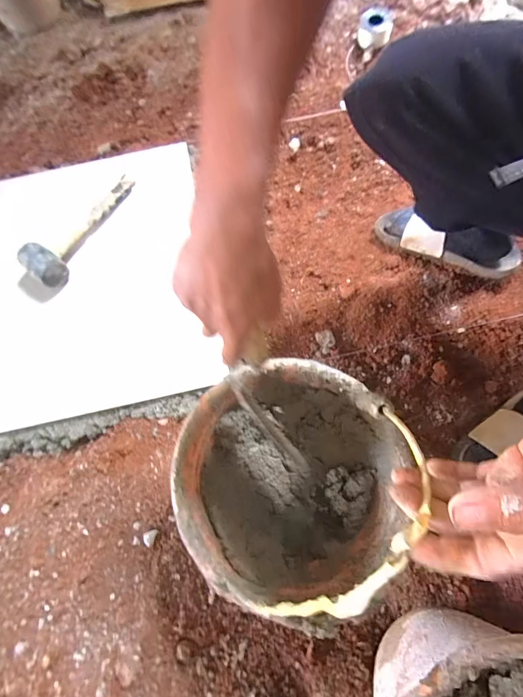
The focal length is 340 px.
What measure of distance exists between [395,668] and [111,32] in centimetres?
161.0

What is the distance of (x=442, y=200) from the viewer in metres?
0.432

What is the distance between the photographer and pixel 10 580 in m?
0.534

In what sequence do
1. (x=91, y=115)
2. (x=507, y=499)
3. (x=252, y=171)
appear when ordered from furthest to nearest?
1. (x=91, y=115)
2. (x=252, y=171)
3. (x=507, y=499)

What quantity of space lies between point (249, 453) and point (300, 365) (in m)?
0.159

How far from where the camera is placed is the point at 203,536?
1.234 feet

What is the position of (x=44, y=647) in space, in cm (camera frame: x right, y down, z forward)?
(-32.5, 44.8, 50.3)

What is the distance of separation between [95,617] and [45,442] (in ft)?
0.954

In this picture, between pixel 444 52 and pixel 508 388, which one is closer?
pixel 444 52

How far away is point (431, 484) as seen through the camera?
0.234m

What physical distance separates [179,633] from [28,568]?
0.871ft

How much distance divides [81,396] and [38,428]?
0.287 feet

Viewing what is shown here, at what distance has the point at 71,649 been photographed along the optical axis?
0.503 meters

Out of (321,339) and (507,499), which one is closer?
(507,499)

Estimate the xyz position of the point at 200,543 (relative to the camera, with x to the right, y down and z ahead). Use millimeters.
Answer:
(-66, 210, 363)

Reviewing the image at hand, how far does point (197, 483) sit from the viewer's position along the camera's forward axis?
1.366 ft

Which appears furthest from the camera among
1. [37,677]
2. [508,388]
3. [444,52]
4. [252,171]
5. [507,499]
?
[508,388]

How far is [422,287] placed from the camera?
67.5 centimetres

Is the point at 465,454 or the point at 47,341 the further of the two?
the point at 47,341

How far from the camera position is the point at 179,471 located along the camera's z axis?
1.282ft

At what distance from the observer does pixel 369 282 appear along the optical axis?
0.690 meters

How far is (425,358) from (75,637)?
72.6cm

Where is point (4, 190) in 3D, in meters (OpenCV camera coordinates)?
(-0.604, -0.371, 0.792)
